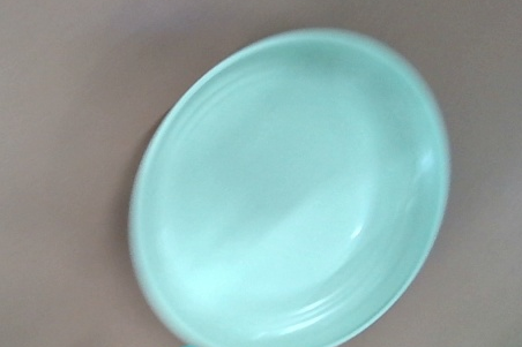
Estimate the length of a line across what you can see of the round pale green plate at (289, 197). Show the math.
Real size ≈ 20.0 cm
Edge pixels: (164, 323), (415, 72)
Size in pixels = √((415 − 164)² + (323 − 72)²) = 355 px
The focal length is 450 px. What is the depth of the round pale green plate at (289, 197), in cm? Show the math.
Depth = focal length × real size / size in pixels = 450 × 20.0 / 355 = 25.4 cm
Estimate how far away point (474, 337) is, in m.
0.373
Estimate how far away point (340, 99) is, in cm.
25.9
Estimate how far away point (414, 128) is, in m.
0.267
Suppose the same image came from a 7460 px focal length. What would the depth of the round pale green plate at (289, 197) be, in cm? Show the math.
Depth = focal length × real size / size in pixels = 7460 × 20.0 / 355 = 420.3 cm
